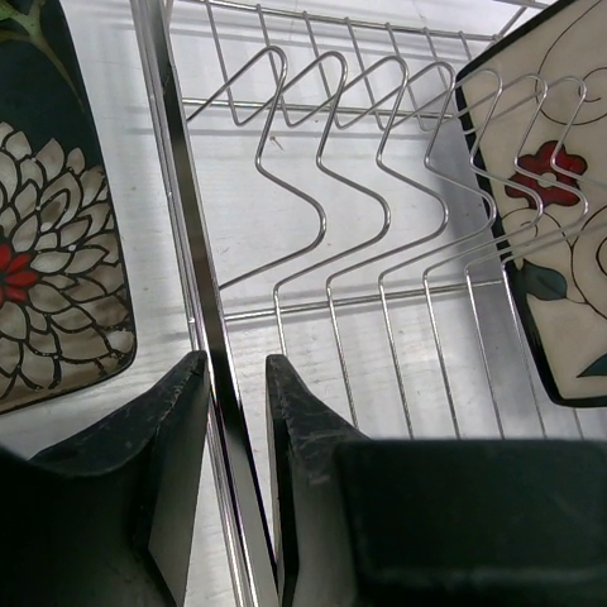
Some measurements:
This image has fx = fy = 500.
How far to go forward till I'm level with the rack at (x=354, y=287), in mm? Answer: 107 mm
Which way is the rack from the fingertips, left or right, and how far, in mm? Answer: right 62 mm
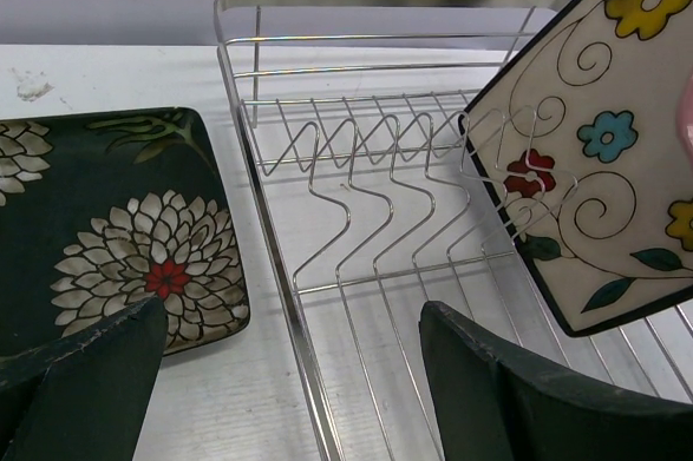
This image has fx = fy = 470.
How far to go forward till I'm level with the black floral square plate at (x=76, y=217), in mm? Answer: 144 mm
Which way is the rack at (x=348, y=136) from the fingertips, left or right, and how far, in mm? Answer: right 40 mm
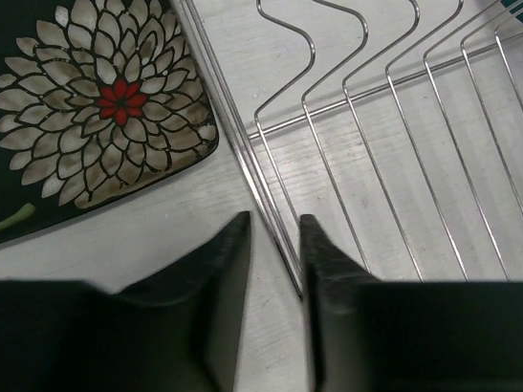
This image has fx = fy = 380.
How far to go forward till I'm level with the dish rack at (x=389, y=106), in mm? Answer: 134 mm
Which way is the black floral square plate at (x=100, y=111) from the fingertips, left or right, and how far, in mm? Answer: left 110 mm
